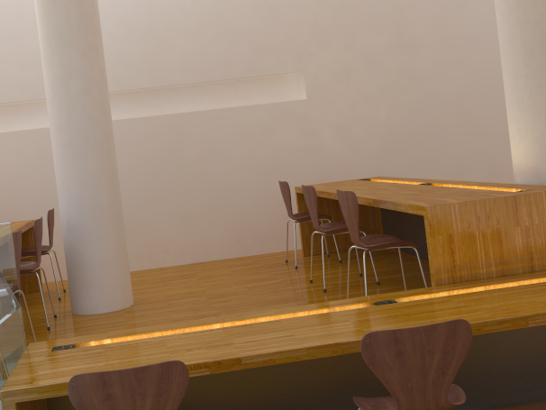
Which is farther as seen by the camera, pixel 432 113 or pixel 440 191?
pixel 432 113

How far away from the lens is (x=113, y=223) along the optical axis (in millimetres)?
5371

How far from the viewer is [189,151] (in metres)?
7.27

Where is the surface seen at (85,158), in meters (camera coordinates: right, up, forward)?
(-1.25, 0.31, 5.26)

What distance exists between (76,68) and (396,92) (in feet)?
11.2

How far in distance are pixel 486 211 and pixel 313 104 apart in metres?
3.73

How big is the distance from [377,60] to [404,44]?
30cm

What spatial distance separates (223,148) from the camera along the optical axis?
7322 mm

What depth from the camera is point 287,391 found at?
3.72 meters

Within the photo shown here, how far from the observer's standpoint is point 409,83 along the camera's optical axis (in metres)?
7.59

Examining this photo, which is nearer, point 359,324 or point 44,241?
point 359,324

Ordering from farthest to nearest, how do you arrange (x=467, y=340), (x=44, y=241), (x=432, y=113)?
(x=432, y=113), (x=44, y=241), (x=467, y=340)

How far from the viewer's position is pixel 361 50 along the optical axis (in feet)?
24.6

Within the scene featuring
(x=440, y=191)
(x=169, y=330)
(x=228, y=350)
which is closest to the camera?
(x=228, y=350)

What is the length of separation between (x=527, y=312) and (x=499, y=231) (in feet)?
2.69

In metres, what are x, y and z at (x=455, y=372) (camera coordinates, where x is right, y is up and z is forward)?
(0.62, -0.57, 2.79)

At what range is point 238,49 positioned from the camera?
7.30 meters

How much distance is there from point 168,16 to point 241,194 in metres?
1.76

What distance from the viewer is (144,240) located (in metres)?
7.24

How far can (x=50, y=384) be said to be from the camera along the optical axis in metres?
2.82

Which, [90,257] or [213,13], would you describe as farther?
[213,13]

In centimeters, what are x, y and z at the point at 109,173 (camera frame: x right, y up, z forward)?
(-111, 21, 537)

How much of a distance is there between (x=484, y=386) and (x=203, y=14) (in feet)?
14.9
